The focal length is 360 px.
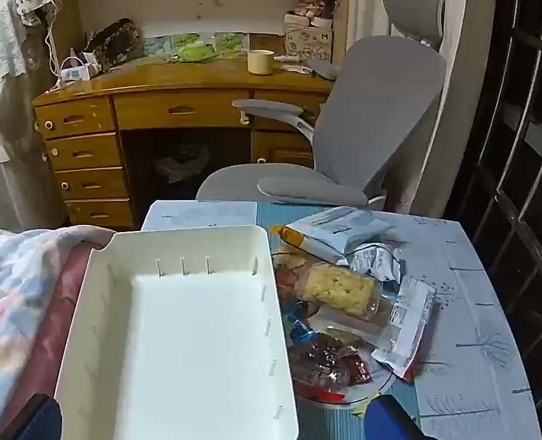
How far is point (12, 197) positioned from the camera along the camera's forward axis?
127.0 centimetres

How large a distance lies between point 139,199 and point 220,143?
0.51 metres

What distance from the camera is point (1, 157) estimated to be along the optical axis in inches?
45.68

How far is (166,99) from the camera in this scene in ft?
3.96

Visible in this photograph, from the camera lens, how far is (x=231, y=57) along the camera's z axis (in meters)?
1.47

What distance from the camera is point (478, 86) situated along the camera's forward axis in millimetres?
661

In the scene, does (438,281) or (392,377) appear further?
(438,281)

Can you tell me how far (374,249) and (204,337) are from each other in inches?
11.65

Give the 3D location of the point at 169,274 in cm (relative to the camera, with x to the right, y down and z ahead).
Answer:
(-15.8, 8.4, 54.8)

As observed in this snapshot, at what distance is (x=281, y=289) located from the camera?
0.50m

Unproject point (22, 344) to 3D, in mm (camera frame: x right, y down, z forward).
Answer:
(-461, 216, 528)

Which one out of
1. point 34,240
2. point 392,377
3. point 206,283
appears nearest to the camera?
point 392,377

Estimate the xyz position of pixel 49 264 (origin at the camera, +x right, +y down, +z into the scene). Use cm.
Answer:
(-46.4, 7.7, 66.0)

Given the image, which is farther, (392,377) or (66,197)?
(66,197)

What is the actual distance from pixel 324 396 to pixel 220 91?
1056 millimetres

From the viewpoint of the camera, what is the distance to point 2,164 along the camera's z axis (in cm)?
118.2

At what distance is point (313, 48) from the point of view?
57.42 inches

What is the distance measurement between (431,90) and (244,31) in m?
1.14

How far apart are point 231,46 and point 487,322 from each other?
1.54 meters

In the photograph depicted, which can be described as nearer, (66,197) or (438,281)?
(438,281)

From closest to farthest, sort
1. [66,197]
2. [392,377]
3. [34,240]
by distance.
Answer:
[392,377]
[34,240]
[66,197]

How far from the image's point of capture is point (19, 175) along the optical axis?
1242mm

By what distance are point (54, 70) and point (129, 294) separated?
4.310 ft
